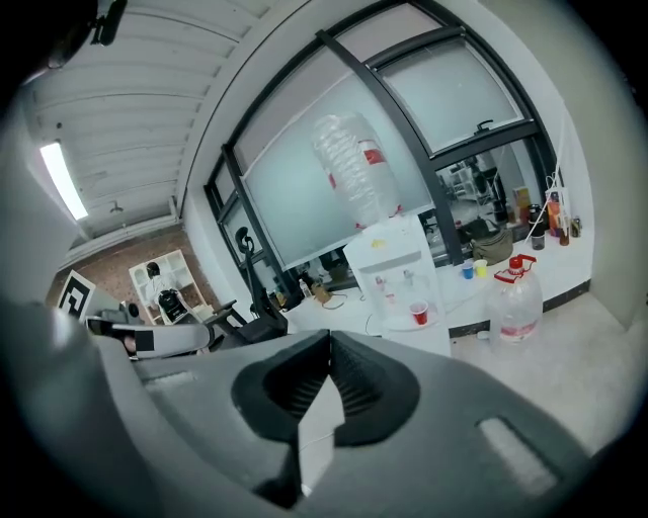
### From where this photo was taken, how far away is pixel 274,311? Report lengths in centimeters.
Somewhere near 113.6cm.

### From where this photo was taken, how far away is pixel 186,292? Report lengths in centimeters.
Somewhere near 236.3cm.

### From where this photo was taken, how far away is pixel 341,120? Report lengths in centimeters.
Somewhere near 44.6cm.

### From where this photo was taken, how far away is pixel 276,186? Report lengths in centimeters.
Somewhere near 146.9cm.

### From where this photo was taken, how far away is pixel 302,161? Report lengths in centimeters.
Somewhere near 123.6cm.

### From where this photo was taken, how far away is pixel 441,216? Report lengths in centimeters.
Somewhere near 82.0cm.

